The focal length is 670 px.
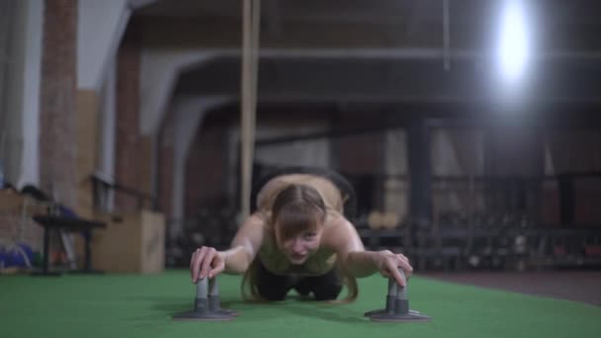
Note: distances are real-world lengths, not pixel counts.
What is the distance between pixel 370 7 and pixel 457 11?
3.52 ft

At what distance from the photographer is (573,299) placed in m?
3.07

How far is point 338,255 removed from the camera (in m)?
2.29

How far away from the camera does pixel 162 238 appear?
723 cm

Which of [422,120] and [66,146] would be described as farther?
[422,120]

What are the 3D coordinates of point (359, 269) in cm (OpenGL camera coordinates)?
(18, -31, -208)

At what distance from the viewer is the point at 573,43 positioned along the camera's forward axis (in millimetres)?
9078

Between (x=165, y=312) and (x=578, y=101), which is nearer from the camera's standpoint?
(x=165, y=312)

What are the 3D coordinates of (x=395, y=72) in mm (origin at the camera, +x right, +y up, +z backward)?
(1552, 1569, -10961)

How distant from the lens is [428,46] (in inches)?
361

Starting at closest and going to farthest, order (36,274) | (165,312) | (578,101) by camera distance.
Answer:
(165,312) < (36,274) < (578,101)

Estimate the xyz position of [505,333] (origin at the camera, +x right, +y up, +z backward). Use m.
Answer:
(0.52, -0.42, -1.70)

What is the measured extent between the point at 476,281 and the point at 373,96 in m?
6.67

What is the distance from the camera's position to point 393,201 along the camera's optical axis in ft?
43.6

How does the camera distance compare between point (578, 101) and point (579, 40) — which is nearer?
point (579, 40)

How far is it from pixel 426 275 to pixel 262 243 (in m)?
4.95

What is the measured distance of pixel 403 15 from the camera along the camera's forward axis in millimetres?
8656

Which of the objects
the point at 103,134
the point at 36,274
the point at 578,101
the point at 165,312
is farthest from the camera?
the point at 578,101

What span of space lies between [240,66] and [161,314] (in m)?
8.47

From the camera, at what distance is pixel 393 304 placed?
6.35 feet

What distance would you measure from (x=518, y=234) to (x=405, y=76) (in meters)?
3.70

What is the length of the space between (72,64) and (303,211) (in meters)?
4.95

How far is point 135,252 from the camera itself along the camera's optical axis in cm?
620
